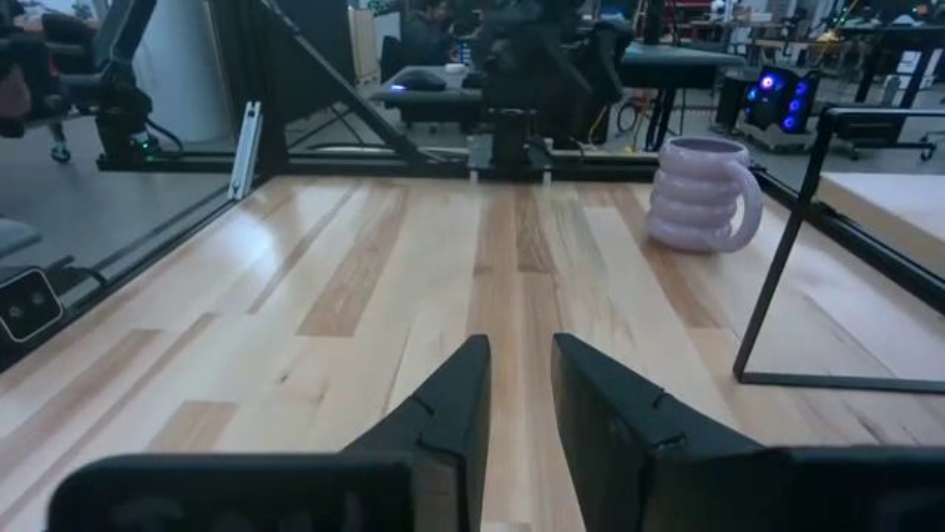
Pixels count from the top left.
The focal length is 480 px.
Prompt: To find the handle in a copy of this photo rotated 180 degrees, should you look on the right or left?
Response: left

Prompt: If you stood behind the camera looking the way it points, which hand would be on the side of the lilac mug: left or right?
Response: right

